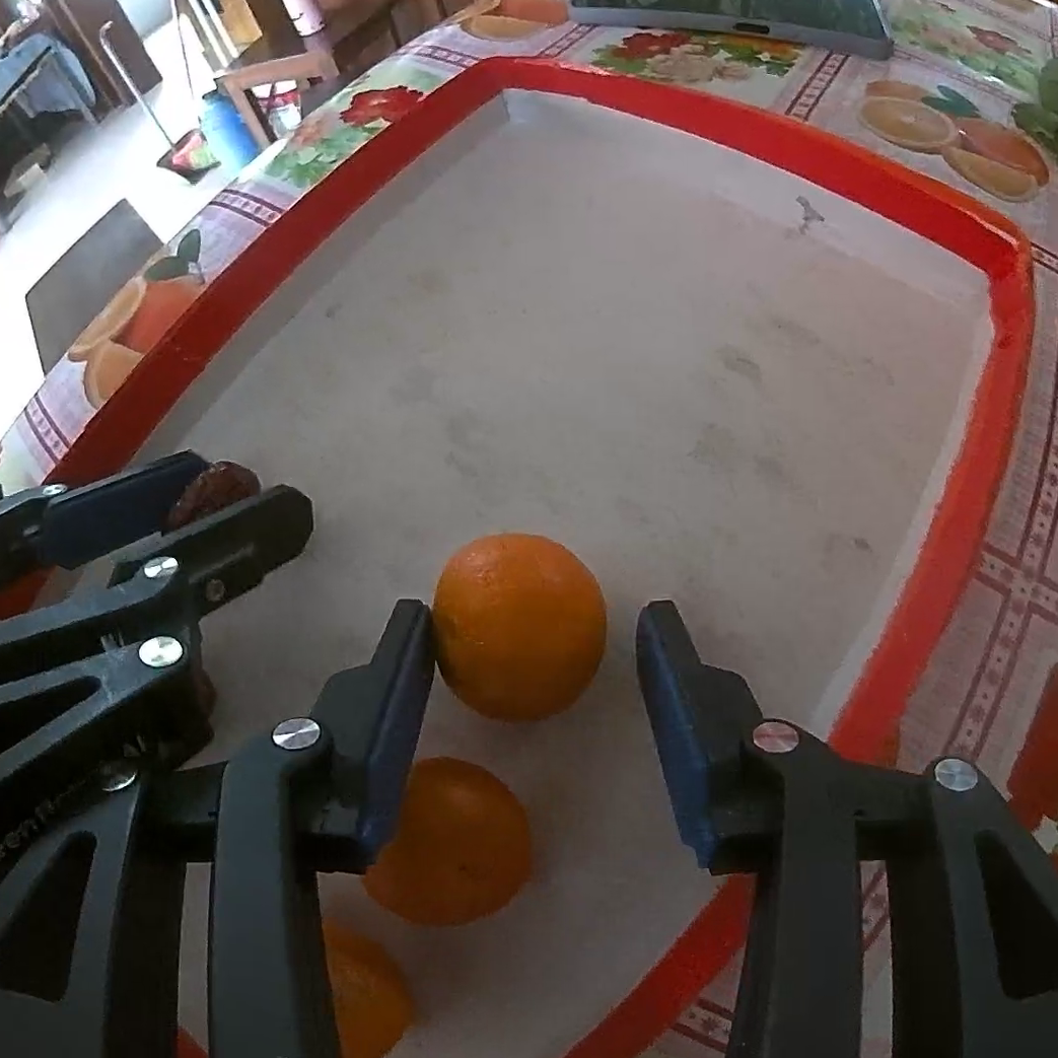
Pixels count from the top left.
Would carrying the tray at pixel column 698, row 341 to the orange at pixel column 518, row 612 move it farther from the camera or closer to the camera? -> Closer.
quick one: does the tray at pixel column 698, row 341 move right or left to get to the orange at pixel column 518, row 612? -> Left.
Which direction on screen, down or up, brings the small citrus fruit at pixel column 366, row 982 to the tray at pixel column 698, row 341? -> Up.
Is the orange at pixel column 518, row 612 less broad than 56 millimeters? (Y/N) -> Y.
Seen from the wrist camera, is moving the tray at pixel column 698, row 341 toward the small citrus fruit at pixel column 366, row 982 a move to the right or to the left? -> Left.
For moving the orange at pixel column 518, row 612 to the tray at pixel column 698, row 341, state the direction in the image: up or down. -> Up.
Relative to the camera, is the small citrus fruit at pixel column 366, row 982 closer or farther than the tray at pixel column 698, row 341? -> Closer.
